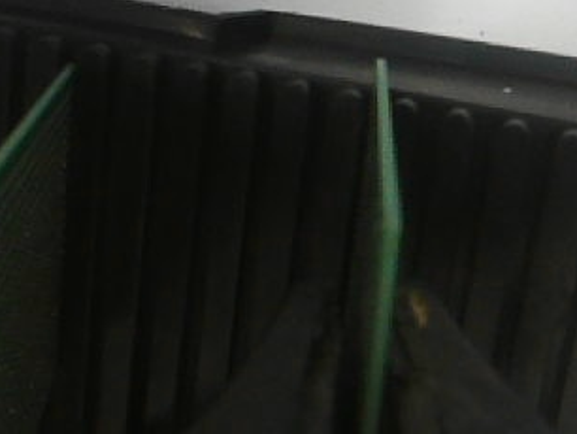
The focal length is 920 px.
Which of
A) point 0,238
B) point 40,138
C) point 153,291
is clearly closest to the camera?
point 0,238

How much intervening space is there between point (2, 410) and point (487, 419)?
7.9 cm

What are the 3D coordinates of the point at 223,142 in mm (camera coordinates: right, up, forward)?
(-11, 13, 164)

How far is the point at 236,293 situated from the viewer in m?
0.171

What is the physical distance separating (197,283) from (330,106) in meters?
0.042

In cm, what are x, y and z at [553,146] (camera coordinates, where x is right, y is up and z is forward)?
(4.3, 1.1, 14.8)

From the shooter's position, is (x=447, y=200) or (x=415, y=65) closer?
(x=447, y=200)

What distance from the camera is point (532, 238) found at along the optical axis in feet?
0.501

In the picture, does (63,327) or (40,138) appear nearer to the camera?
(40,138)

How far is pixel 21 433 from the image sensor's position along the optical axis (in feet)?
0.519

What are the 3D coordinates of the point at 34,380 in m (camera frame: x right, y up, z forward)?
(-0.043, -0.027, 0.165)

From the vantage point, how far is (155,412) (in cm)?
18.2

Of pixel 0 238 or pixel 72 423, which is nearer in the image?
pixel 0 238

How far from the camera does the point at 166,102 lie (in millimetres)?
165

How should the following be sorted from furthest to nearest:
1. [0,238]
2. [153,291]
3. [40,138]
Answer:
[153,291]
[40,138]
[0,238]

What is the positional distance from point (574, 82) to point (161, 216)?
0.083 metres

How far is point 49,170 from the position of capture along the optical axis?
0.158m

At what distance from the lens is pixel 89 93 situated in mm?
169

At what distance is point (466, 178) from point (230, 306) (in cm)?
5.0

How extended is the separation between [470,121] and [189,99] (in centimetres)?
5.0

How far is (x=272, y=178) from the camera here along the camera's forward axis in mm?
163

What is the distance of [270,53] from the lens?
0.174 m
